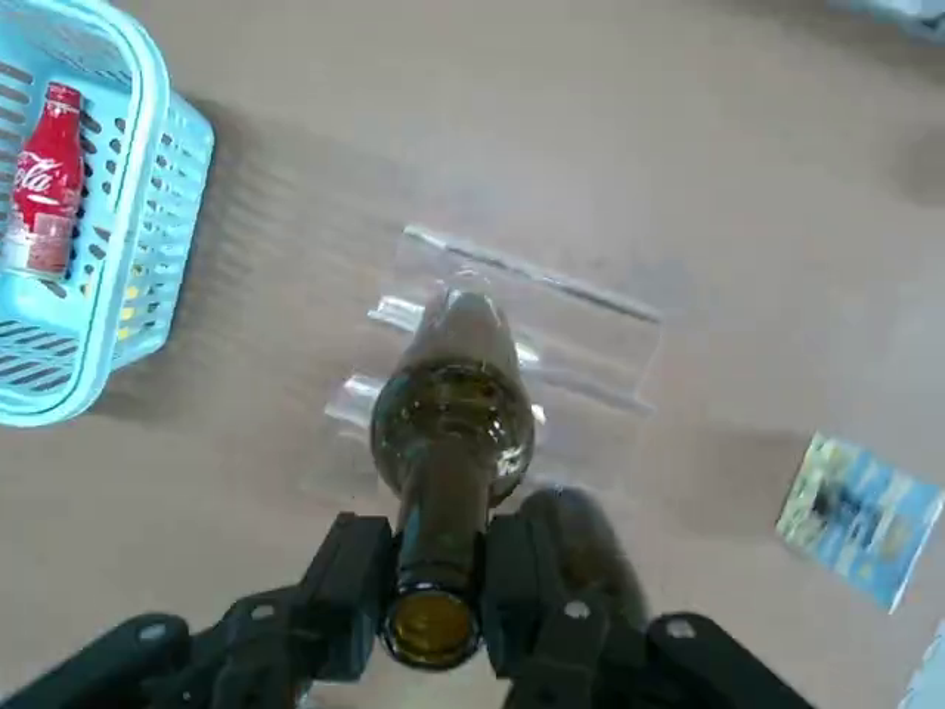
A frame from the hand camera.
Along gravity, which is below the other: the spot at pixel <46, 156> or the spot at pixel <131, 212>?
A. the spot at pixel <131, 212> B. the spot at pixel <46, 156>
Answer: B
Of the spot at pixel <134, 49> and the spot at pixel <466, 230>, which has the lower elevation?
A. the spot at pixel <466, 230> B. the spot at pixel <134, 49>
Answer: A
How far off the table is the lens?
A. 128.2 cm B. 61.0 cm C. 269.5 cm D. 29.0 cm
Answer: B
